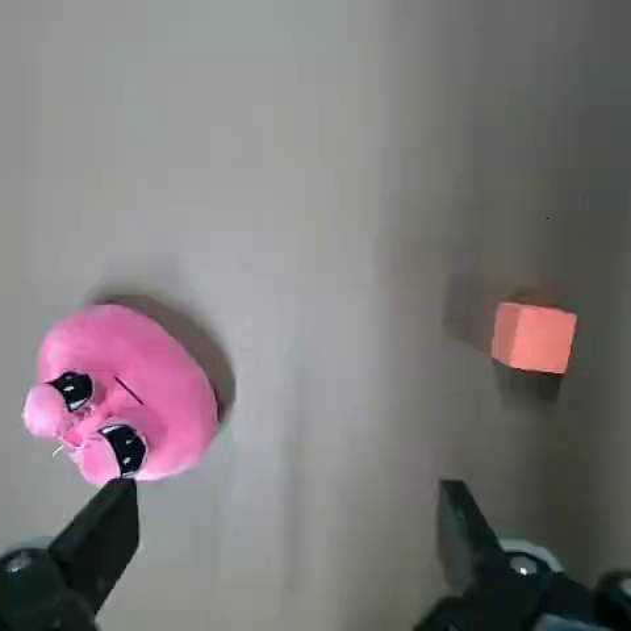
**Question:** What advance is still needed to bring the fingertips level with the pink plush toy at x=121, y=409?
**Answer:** Estimated 11.1 inches.

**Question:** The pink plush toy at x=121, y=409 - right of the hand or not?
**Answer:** no

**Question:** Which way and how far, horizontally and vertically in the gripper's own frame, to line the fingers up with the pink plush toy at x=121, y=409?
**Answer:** It's 6.7 inches left and 2.5 inches down in the gripper's frame.

